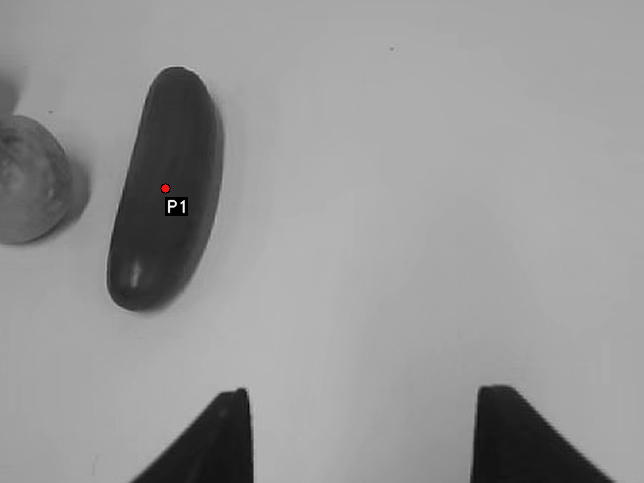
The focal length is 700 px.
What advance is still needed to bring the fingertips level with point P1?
11.4 in
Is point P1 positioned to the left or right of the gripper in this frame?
left
